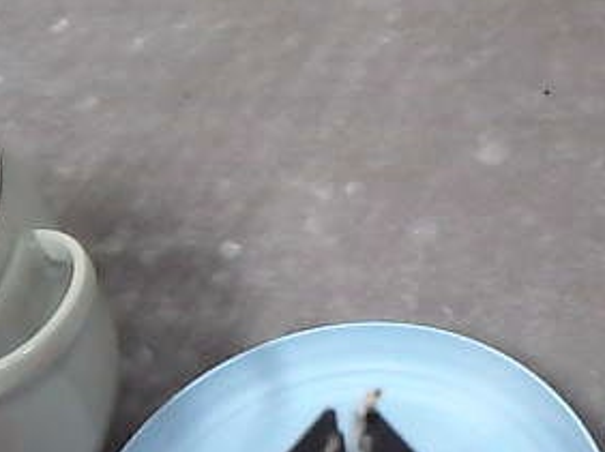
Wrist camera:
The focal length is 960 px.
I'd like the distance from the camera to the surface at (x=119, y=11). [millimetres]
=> 717
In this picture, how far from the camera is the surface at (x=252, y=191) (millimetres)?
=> 529
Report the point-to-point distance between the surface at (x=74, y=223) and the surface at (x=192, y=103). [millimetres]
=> 112
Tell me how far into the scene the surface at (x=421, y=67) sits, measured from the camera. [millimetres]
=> 575
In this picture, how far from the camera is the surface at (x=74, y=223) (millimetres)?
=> 546
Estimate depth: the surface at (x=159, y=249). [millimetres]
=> 513
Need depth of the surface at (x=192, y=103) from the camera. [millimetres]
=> 606
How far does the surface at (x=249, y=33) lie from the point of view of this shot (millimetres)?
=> 650
